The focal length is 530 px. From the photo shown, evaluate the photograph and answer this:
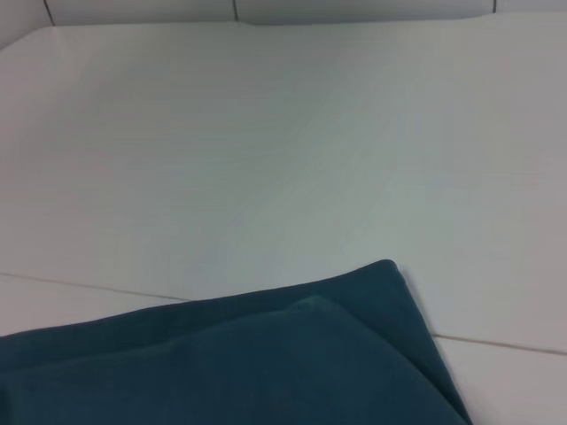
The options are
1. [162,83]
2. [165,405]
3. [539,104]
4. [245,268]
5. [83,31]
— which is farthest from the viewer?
[83,31]

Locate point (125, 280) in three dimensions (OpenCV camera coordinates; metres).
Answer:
(-0.125, 0.051, 0.412)

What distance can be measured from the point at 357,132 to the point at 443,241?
0.612 feet

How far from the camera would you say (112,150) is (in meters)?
0.585

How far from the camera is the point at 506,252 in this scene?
384 mm

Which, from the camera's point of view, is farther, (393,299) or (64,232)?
(64,232)

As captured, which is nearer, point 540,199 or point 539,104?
point 540,199

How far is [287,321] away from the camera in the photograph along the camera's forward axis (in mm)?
349

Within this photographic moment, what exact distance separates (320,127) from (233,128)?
97 mm

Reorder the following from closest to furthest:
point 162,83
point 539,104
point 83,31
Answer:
point 539,104, point 162,83, point 83,31

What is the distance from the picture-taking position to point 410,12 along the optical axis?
2.587 ft

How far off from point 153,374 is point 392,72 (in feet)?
1.547

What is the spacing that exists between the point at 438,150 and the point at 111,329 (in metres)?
0.324

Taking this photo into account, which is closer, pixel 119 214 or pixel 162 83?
pixel 119 214

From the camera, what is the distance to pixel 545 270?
1.202 ft

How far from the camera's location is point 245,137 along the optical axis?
0.572 metres

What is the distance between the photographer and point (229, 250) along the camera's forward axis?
0.425 meters

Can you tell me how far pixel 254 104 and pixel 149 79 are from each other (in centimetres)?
19.1

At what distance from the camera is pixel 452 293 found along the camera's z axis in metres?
0.360

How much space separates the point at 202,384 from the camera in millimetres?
319

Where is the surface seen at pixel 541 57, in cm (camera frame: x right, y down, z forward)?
(29.5, -18.2, 63.2)

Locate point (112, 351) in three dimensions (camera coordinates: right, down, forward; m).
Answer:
(-0.114, 0.089, 0.351)

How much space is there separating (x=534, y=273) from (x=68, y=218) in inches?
15.29
